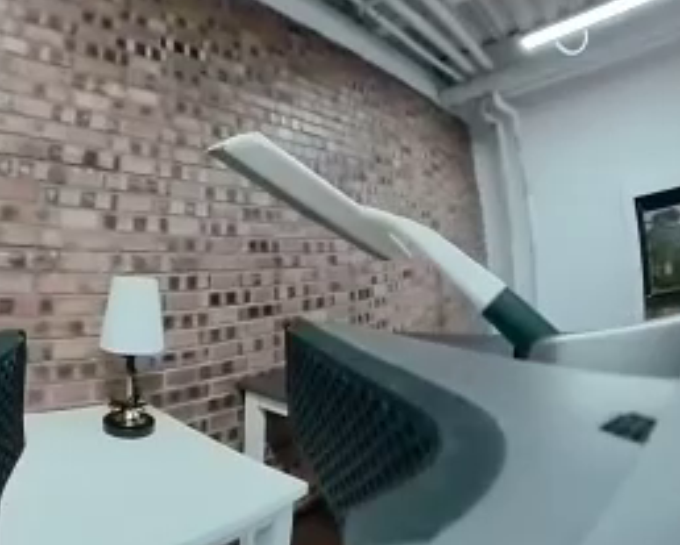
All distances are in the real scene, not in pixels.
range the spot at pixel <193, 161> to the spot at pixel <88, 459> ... 0.95 m
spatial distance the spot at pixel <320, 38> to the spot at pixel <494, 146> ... 2.94 m
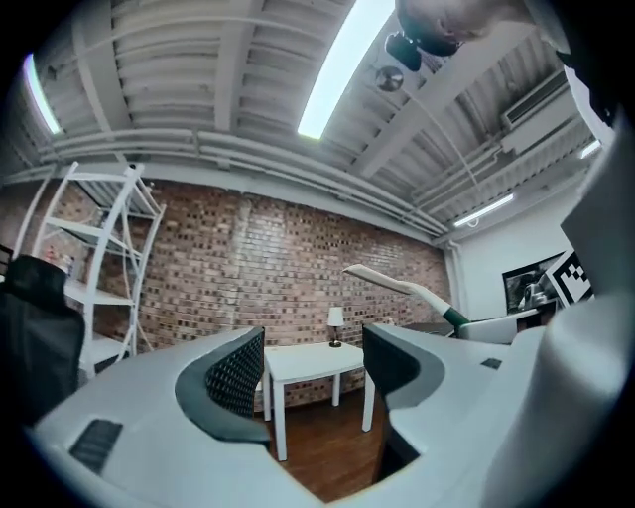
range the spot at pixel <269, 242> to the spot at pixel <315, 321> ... 0.96 m
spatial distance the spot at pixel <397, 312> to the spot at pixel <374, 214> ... 1.66 m
